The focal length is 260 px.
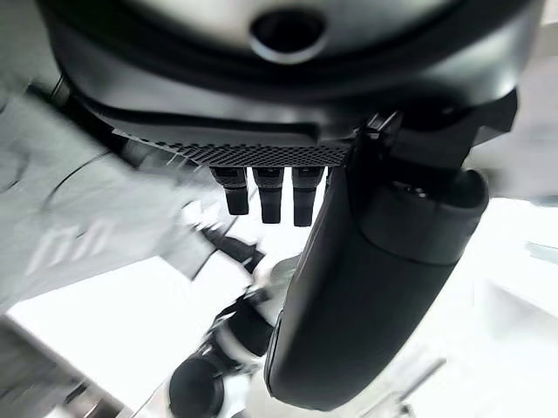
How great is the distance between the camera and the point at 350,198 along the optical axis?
0.202 feet

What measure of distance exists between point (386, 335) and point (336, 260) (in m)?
0.025

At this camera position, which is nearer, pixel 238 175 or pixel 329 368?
pixel 329 368

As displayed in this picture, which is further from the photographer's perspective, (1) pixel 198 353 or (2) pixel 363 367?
(1) pixel 198 353

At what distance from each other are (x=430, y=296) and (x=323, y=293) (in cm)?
2.7

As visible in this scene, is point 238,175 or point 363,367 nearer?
point 363,367

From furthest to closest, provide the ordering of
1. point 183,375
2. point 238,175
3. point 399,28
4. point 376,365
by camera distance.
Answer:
point 183,375, point 238,175, point 376,365, point 399,28

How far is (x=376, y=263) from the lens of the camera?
0.064 meters

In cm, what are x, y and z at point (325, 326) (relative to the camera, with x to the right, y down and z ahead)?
(1.0, 3.1, 7.6)

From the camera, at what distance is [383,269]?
0.212ft

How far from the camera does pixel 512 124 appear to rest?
0.062 metres

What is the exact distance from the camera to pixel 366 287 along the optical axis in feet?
0.224

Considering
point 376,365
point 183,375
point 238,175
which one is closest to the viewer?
point 376,365

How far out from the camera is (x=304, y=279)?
80 millimetres

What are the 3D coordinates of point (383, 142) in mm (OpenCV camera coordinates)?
(22, -19, 63)

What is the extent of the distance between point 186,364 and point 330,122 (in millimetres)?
313

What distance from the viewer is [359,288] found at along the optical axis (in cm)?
6.9

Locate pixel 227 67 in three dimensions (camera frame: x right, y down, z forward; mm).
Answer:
(-13, -32, 56)

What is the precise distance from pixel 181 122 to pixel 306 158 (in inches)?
1.84

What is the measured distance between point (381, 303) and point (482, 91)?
5.3 cm

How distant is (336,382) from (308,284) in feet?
0.113

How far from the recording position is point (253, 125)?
0.225 feet

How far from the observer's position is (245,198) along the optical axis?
0.177 meters
